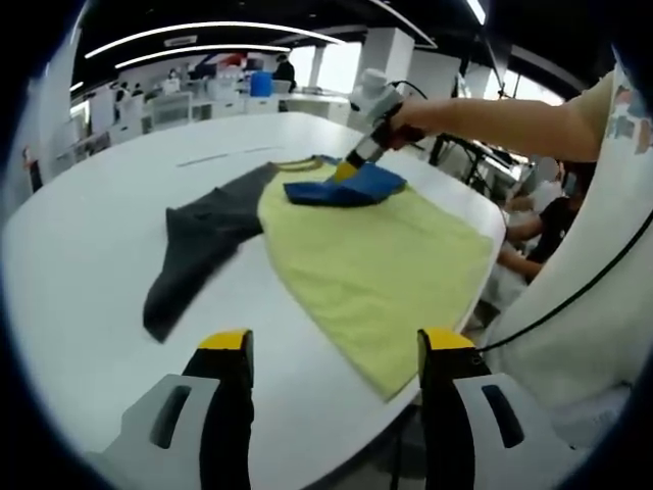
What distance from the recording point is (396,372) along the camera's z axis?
0.155 meters

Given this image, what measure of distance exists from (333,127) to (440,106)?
2.292ft

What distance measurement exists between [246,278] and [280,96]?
9.589 feet

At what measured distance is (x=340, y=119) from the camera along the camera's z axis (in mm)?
2898

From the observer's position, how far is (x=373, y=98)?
27.4 centimetres

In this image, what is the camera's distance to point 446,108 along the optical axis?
0.243 meters

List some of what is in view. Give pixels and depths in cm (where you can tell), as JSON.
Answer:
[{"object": "blue sleeve", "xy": [347, 188], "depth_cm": 35.7}, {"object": "black cable", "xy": [571, 297]}, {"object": "white table", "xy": [82, 265]}, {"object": "grey sleeve", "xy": [199, 240], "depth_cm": 21.5}]

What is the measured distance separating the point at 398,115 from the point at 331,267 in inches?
9.72

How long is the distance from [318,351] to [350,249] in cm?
13.5

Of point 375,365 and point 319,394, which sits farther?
point 375,365

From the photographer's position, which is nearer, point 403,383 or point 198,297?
point 403,383

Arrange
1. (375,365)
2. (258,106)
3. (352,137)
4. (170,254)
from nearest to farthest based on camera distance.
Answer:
(375,365) < (170,254) < (352,137) < (258,106)

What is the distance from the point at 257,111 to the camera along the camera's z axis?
6.591ft

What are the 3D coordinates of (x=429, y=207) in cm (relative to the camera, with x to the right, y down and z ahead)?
(18.7, -6.7, 39.9)

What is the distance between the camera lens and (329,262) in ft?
0.791

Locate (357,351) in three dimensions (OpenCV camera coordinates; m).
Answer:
(0.019, 0.093, 0.167)

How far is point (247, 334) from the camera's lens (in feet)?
0.323

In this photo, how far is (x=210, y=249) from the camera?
210 mm
